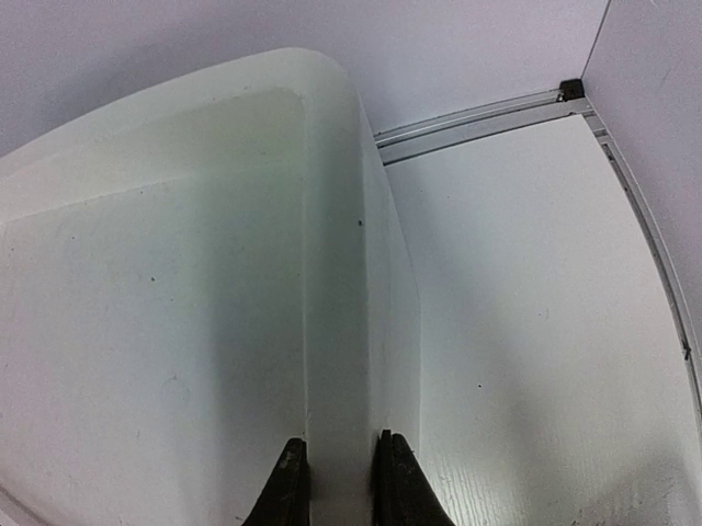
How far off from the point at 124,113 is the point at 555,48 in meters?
0.420

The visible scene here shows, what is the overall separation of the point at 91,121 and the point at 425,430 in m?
0.326

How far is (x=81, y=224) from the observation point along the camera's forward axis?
140 mm

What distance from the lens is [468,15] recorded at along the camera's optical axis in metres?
0.277

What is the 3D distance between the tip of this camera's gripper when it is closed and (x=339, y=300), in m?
0.046

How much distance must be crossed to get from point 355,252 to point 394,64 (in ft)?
1.025

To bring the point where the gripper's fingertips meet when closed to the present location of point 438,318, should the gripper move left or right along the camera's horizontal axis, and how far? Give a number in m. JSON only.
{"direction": "right", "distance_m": 0.086}

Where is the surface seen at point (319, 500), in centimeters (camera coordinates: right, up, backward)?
(-0.5, -5.3, -7.2)

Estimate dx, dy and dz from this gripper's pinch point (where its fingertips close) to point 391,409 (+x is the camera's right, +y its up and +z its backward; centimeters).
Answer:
(1.3, 1.1, -0.4)

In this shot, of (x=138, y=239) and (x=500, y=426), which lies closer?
(x=138, y=239)

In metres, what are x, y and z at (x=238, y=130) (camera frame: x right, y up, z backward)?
(-0.033, 0.042, -0.110)

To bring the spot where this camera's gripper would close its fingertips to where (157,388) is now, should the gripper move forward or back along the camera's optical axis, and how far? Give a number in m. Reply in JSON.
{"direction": "forward", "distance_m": 0.023}

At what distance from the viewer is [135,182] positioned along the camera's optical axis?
133 mm

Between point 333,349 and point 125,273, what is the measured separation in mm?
98

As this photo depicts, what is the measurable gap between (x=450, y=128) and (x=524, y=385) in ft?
0.929

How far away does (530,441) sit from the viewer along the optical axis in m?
0.282

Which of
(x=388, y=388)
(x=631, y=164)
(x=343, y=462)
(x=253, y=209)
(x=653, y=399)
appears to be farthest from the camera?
(x=631, y=164)

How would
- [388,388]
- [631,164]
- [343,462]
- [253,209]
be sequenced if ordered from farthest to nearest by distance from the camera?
[631,164]
[253,209]
[388,388]
[343,462]

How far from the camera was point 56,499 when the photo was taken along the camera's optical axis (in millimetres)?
122

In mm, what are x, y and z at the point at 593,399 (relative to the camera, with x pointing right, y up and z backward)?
(228, -123, -276)

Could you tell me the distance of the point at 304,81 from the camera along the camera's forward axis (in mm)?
90

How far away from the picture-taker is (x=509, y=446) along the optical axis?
0.936 feet

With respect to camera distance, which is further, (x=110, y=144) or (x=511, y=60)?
(x=511, y=60)

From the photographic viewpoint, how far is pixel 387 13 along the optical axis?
0.267m

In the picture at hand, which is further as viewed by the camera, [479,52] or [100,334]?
[479,52]

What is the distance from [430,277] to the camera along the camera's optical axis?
34.7 centimetres

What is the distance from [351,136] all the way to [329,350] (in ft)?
0.158
